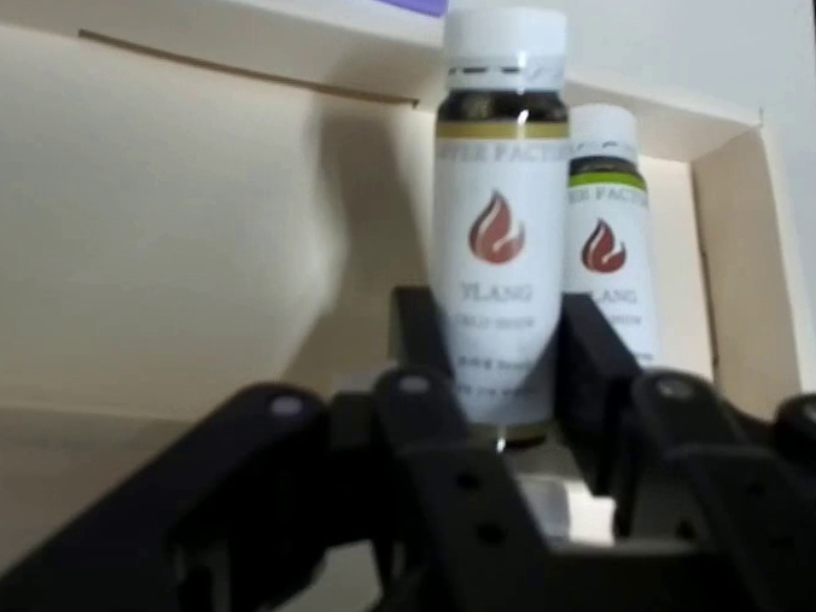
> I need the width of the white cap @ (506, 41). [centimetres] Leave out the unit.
1.3
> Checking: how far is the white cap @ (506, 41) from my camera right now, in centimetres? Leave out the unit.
14.8
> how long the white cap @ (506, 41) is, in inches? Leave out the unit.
0.8
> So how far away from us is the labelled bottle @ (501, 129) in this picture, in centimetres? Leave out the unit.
14.9
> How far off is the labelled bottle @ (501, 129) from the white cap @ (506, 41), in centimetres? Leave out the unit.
1.5
